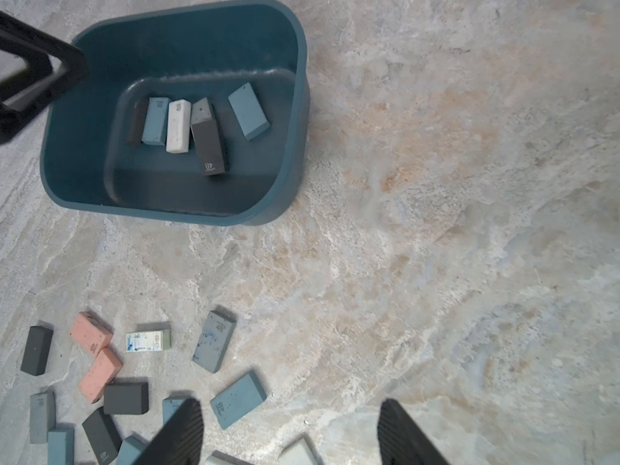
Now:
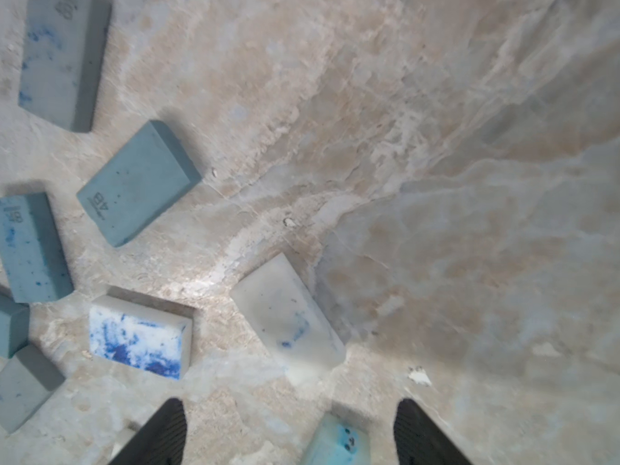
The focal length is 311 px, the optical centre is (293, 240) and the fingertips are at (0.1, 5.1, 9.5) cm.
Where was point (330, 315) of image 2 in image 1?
out of view
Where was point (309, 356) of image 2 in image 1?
out of view
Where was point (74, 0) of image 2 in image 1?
[224, 325]
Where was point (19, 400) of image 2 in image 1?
out of view
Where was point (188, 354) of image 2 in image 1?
out of view
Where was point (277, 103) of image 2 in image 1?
[301, 367]
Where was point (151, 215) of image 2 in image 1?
[242, 414]
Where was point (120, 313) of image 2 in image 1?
out of view
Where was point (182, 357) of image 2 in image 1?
out of view
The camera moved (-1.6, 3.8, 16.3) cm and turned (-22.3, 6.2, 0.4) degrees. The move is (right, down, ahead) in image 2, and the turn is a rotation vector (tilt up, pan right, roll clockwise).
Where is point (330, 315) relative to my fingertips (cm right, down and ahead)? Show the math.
Match in image 1: out of view, so can't triangulate
Depth ~ 12.2 cm
Right of the camera ~ 1.5 cm
Down from the camera ~ 2.8 cm
Offset = (right, down, depth) - fingertips = (1.5, 2.8, 12.2) - (0.1, 5.1, 9.5) = (1.4, -2.3, 2.7) cm
Would the fingertips close on that exact spot? no
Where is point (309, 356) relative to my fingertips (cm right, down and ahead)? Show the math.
Match in image 1: out of view, so can't triangulate
Depth ~ 11.7 cm
Right of the camera ~ 0.6 cm
Down from the camera ~ 4.1 cm
Offset = (right, down, depth) - fingertips = (0.6, 4.1, 11.7) - (0.1, 5.1, 9.5) = (0.5, -1.0, 2.2) cm
Would the fingertips close on that exact spot? no
